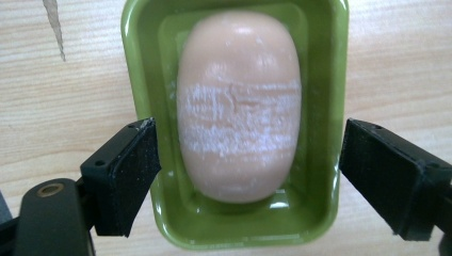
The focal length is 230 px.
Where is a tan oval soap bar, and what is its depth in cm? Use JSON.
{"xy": [239, 86], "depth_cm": 9.8}
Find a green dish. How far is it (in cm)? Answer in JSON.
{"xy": [202, 223], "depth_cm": 12.6}
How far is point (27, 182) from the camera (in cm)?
15.2
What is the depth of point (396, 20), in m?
0.125
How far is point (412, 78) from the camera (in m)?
0.132
